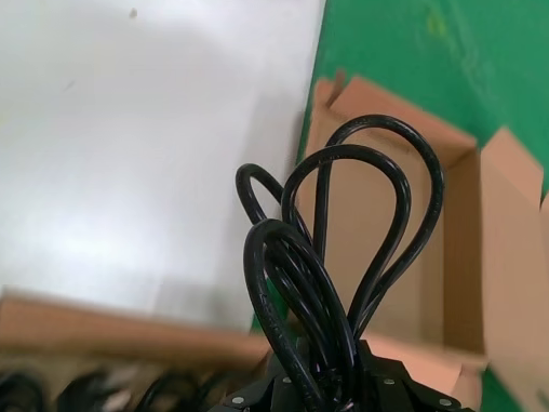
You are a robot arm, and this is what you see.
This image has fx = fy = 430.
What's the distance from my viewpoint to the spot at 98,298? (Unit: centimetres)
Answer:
32.1 centimetres
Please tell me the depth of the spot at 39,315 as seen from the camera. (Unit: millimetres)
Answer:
257 millimetres
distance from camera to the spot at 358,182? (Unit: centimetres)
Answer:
44.5 centimetres
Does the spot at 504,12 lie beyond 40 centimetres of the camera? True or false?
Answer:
true
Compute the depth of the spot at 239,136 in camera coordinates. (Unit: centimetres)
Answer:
41.3 centimetres
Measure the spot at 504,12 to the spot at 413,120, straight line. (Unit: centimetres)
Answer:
42.4 centimetres
